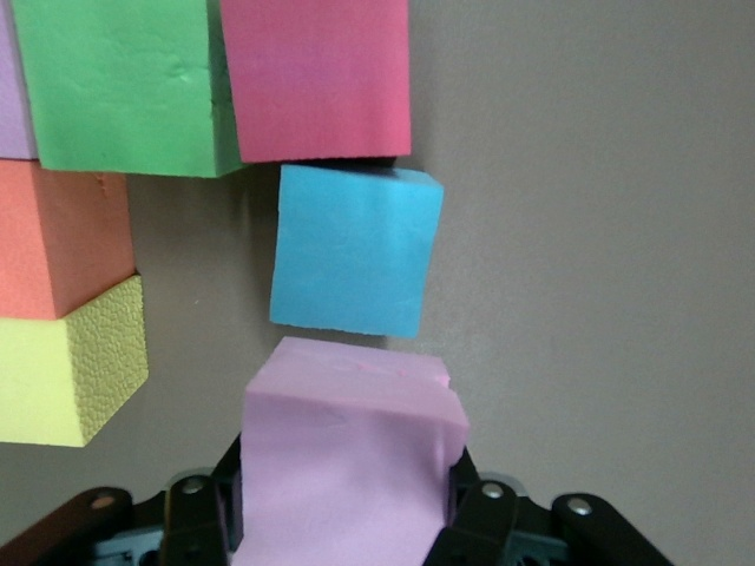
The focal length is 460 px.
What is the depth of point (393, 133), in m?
0.156
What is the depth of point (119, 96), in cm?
15.1
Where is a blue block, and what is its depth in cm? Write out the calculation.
Position in the image: (355, 249)
Edges: (277, 241), (431, 253)
Apparent size = √((431 − 277)² + (253 − 241)²) = 154 px
Real size ≈ 5.8 cm
Distance from the camera = focal length × real size / apparent size = 460 × 5.8 / 154 = 17.3 cm
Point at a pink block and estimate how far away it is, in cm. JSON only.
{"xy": [347, 461], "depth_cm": 12.4}
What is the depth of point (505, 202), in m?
0.225
